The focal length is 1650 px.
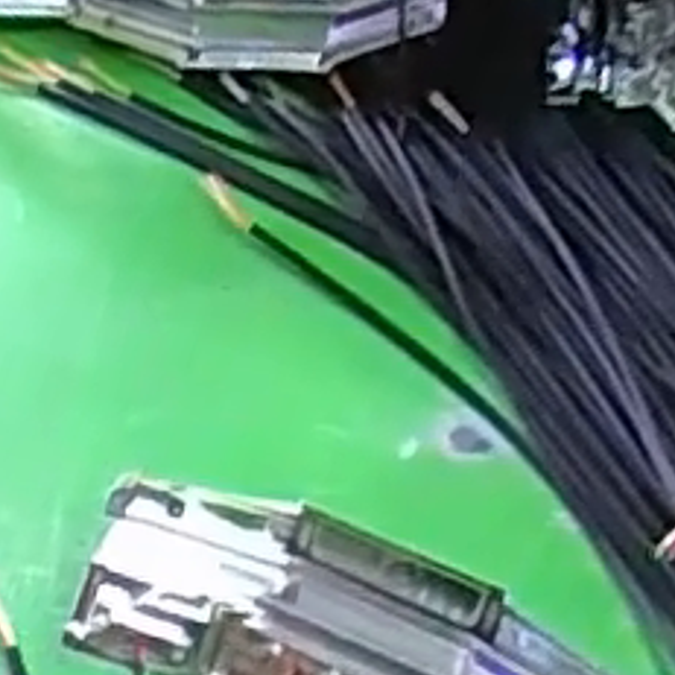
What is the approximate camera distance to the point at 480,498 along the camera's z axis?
0.34m

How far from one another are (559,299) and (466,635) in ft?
0.36

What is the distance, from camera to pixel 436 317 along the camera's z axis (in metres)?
0.39

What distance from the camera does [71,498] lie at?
0.33 meters

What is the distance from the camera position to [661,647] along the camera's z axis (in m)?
0.32

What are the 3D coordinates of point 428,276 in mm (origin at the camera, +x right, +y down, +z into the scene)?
(22, -15, 396)

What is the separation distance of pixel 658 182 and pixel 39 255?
14.9cm

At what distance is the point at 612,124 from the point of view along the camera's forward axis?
41.3cm

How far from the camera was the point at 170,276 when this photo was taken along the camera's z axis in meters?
0.39

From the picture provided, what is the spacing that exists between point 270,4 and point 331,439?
142 mm

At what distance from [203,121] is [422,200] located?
0.06m

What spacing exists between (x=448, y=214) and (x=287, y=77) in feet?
0.20

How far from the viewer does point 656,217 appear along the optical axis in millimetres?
393

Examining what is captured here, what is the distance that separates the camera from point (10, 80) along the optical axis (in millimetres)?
430

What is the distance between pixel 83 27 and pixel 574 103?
134mm

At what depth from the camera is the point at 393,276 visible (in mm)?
394

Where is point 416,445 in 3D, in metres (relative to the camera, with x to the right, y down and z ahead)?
(0.017, 0.023, 0.351)

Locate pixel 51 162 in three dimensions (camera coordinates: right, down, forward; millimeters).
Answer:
(-72, -44, 413)
